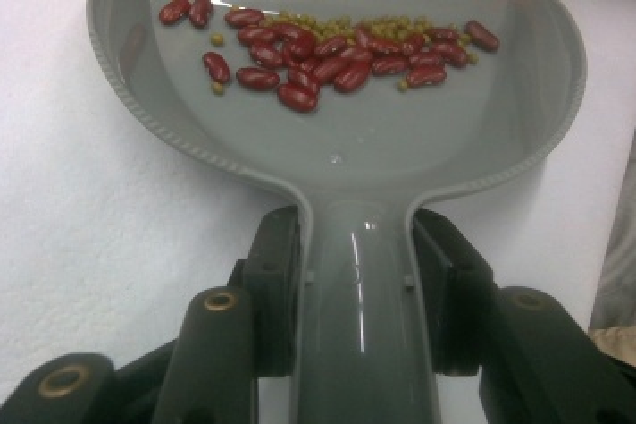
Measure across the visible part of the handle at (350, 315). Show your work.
Real size: about 2.6 cm
Edge pixels: (297, 315), (422, 315)
Apparent size = 422 - 297 = 125 px
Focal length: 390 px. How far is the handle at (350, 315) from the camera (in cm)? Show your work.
Depth = focal length * real size / apparent size = 390 * 2.6 / 125 = 8.1 cm
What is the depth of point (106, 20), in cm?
14.1
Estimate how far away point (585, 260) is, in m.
0.145
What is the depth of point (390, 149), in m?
0.157
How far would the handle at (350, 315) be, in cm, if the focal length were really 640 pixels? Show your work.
Depth = focal length * real size / apparent size = 640 * 2.6 / 125 = 13.3 cm
